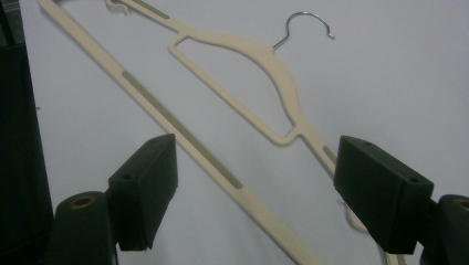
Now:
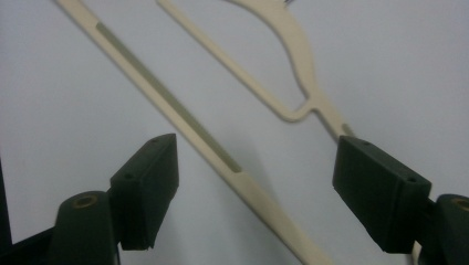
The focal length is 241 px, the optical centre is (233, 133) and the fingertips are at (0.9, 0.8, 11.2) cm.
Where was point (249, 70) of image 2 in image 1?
[245, 103]
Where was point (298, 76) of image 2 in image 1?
[285, 108]
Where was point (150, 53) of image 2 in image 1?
[165, 92]
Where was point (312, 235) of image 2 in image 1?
[305, 240]
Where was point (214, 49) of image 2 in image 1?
[215, 87]
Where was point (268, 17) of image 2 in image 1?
[259, 60]
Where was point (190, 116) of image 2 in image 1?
[196, 140]
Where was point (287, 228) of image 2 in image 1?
[283, 234]
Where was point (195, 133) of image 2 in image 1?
[200, 154]
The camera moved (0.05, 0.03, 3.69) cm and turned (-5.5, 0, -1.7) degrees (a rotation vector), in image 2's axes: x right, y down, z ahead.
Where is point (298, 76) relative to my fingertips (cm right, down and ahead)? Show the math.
Same point in image 1: (285, 108)
Lens distortion: small
With the camera's turn undone = (285, 108) rotated by (5.5, 0, 1.7) degrees = (287, 86)
Parallax in x = 287 − 298 = -11 px
Pixels from centre = 287 − 233 = 54 px
Depth = (focal length × move right − pixels from centre × move ahead) ÷ parallax = (241 × 0.05 − 54 × 3.69) ÷ (-11) = (12.05 − 199.26) ÷ (-11) = -187.21 ÷ (-11) = 17.0 cm
Right of the camera = (x − centre x) × depth ÷ focal length = (298 − 233) × 17.0 ÷ 241 = 4.6 cm
Down from the camera = (y − centre y) × depth ÷ focal length = (76 − 133) × 17.0 ÷ 241 = -4.0 cm
From the fingertips = (right, down, depth) − fingertips = (4.6, -4.0, 17.0) − (0.9, 0.8, 11.2) = (3.7, -4.8, 5.8) cm
Between the fingers? no
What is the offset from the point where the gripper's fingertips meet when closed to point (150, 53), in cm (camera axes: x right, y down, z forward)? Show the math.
Same point in image 1: (165, 92)
Lens distortion: small
With the camera's turn undone = (165, 92) rotated by (5.5, 0, 1.7) degrees = (165, 66)
Parallax in x = 165 − 150 = 15 px
Pixels from centre = 165 − 233 = -68 px
Depth = (focal length × move right − pixels from centre × move ahead) ÷ parallax = (241 × 0.05 − (-68) × 3.69) ÷ 15 = (12.05 − (-250.92)) ÷ 15 = 262.97 ÷ 15 = 17.5 cm
Right of the camera = (x − centre x) × depth ÷ focal length = (150 − 233) × 17.5 ÷ 241 = -6.0 cm
Down from the camera = (y − centre y) × depth ÷ focal length = (53 − 133) × 17.5 ÷ 241 = -5.8 cm
From the fingertips = (right, down, depth) − fingertips = (-6.0, -5.8, 17.5) − (0.9, 0.8, 11.2) = (-6.9, -6.6, 6.3) cm
Between the fingers? no
